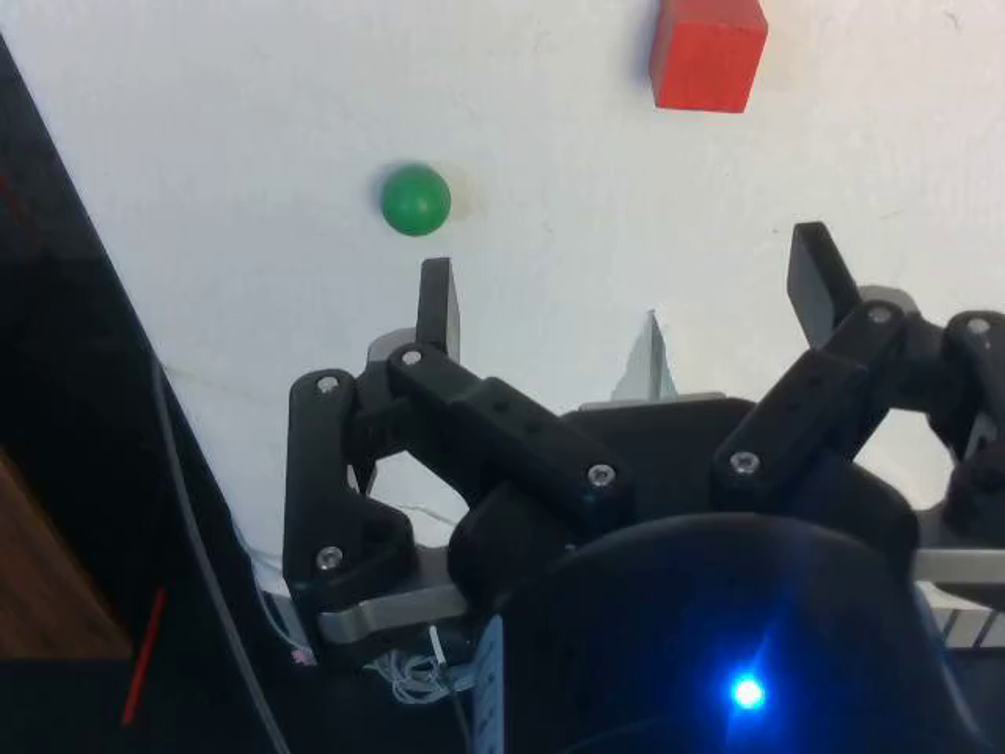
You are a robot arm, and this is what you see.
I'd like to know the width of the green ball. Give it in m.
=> Approximately 0.04 m.
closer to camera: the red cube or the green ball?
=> I'd say the red cube.
